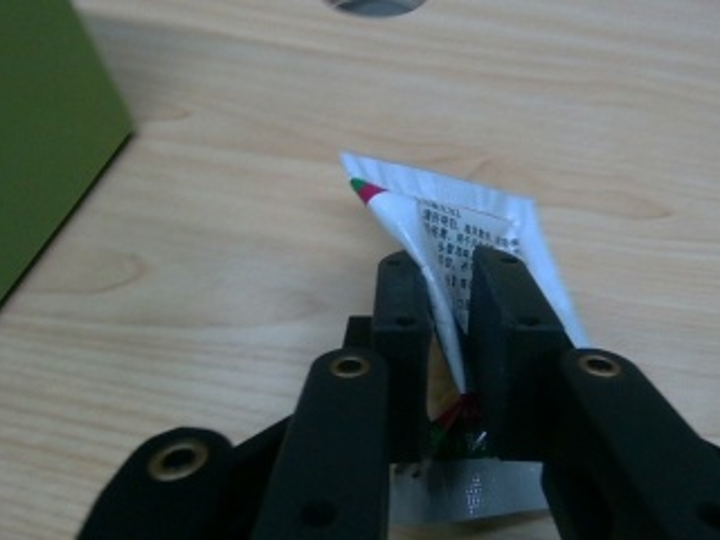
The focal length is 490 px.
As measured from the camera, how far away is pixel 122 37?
0.671ft

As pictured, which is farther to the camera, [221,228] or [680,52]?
[680,52]

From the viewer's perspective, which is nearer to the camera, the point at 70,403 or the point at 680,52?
the point at 70,403

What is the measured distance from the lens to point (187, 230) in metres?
0.15

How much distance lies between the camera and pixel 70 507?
0.351 ft

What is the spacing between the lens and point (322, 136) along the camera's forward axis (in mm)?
169

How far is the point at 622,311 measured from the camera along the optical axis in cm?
12.8

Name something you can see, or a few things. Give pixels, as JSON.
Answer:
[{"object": "round grommet", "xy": [372, 7]}]

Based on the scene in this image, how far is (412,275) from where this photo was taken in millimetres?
93

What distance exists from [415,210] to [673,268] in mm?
85

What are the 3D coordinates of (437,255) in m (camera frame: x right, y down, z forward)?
(0.017, -0.003, 0.106)

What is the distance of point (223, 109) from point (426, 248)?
112 millimetres

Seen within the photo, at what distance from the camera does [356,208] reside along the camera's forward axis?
0.15 metres

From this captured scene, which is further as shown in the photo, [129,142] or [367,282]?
[129,142]

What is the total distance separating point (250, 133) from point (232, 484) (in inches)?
5.31

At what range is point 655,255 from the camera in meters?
0.14

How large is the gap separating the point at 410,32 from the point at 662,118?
0.10m

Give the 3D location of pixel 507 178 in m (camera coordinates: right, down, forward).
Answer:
(0.048, -0.030, 0.156)
